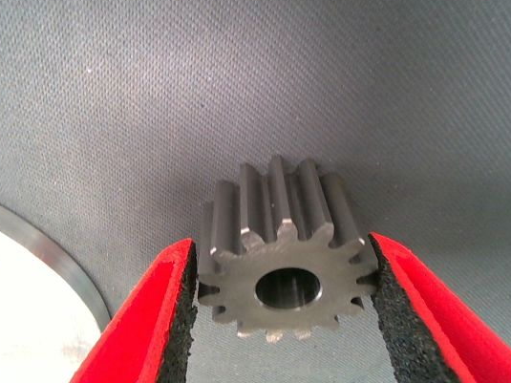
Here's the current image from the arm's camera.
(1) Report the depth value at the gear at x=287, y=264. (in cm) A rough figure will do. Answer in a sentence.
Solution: The gear at x=287, y=264 lies at roughly 8 cm from the camera.
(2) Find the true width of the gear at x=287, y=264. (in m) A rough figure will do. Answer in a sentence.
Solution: Side to side, the width of the gear at x=287, y=264 is about 0.04 m.
